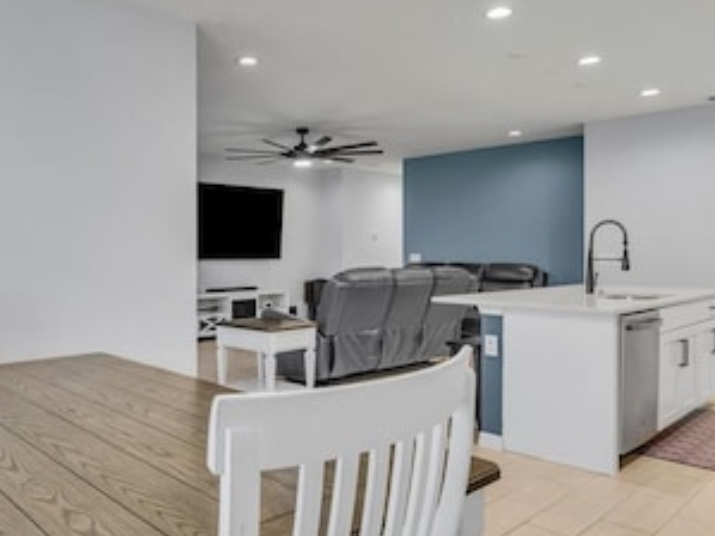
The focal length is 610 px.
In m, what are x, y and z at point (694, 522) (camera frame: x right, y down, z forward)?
(1.37, 1.07, 2.94)

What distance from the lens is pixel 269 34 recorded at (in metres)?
3.64

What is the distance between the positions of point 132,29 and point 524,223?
227 inches

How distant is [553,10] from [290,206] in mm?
5840

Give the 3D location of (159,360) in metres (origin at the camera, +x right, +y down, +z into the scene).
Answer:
(-1.09, 0.50, 3.20)

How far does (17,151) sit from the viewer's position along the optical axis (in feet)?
8.47

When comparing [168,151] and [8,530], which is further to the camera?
[168,151]

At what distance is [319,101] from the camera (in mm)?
5388

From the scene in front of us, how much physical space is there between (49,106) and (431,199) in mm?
6442

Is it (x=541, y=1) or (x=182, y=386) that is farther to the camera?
(x=541, y=1)

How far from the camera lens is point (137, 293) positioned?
3092 mm

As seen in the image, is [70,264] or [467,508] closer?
[467,508]

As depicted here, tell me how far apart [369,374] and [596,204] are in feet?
10.9

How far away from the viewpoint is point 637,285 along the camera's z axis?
6.41 metres

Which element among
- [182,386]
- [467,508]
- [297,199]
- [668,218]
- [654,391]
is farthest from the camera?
[297,199]

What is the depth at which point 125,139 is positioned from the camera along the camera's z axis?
302cm

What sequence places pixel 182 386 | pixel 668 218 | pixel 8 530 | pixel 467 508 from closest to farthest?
pixel 8 530 → pixel 467 508 → pixel 182 386 → pixel 668 218

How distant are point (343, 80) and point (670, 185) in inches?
136

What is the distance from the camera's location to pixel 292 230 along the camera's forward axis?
900cm

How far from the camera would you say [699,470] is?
364 cm

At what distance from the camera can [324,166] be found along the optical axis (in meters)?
8.91

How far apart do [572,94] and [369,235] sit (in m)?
5.06

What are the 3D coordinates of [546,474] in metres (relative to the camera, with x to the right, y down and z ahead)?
(0.90, 1.04, 3.36)
